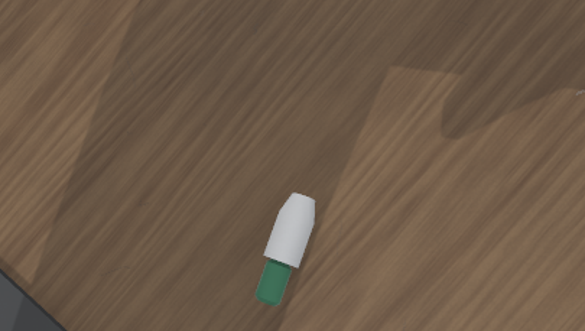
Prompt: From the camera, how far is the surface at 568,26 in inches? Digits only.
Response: 8.2

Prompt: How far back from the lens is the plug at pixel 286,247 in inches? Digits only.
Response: 7.4

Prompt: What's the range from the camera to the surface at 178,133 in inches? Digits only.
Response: 8.3

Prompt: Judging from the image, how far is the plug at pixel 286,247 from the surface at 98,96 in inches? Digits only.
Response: 3.6

